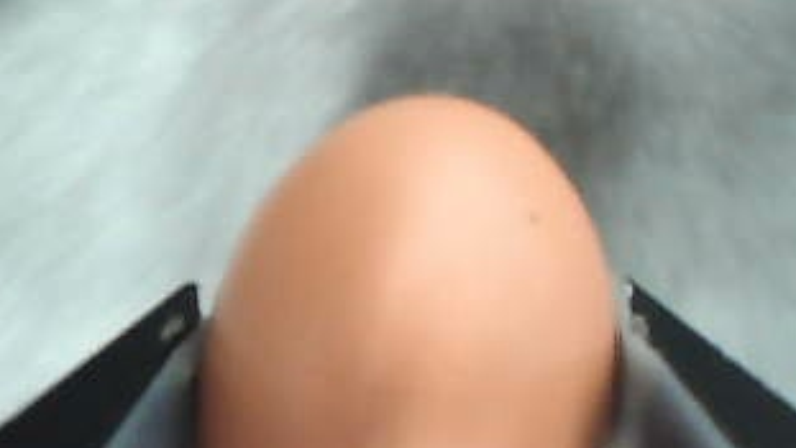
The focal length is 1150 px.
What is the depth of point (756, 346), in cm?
15.1
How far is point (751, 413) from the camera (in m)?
0.099
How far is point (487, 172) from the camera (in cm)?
11.2
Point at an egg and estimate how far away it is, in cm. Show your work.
Position in the image: (413, 352)
Opposite edges: (200, 380), (612, 380)
Apparent span = 612 - 200 = 412 px
Physical span ≈ 3.9 cm
Distance from the camera = focal length * physical span / apparent span = 1150 * 3.9 / 412 = 10.9 cm
